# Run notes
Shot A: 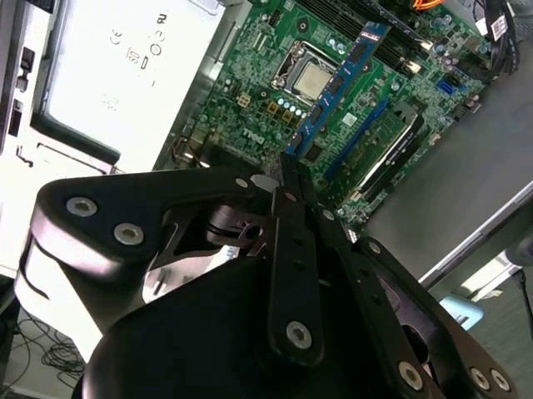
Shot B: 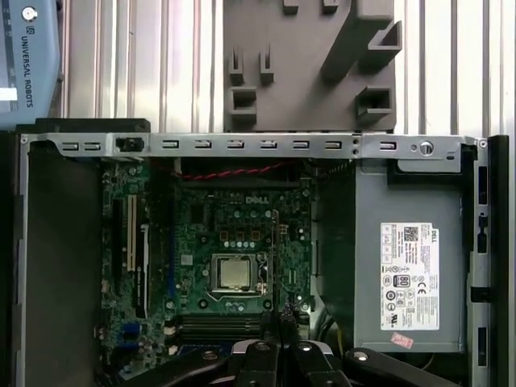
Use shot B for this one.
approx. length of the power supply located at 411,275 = 11.5 cm.
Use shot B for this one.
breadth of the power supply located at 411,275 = 7.7 cm.
